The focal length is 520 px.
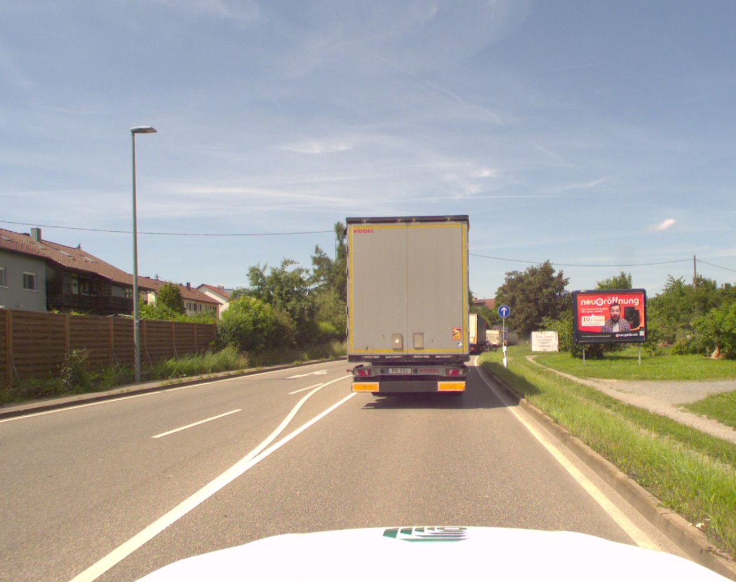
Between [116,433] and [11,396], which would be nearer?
[116,433]

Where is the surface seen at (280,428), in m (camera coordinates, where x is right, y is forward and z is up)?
(-1.43, 8.72, -2.30)

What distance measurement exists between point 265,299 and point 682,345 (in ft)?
93.3

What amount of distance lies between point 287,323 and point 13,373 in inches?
678

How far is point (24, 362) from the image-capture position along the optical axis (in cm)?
1316

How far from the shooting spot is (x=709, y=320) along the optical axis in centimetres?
2855

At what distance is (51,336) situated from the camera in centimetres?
1423

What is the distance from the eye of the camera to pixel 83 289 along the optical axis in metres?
45.5

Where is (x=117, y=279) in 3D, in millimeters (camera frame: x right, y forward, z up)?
(-20881, 46374, 841)

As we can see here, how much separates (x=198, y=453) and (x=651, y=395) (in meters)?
13.5

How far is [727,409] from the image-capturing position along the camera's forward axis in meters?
10.6

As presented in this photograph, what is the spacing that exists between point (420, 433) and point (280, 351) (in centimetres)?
2236

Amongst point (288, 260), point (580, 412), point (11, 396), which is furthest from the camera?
point (288, 260)

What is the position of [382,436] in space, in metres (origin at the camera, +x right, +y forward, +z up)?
(0.25, 7.75, -2.19)

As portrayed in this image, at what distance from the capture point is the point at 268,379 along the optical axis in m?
19.0

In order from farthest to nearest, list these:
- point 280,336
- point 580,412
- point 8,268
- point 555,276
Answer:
point 555,276 → point 8,268 → point 280,336 → point 580,412

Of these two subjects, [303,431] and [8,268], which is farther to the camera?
[8,268]

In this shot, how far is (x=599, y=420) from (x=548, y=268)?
44403 millimetres

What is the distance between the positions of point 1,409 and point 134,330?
5.93m

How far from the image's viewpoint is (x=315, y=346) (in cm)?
3655

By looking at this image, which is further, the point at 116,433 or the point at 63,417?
the point at 63,417

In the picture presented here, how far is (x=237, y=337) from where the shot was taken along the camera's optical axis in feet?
80.3

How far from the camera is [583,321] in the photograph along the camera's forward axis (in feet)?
87.0
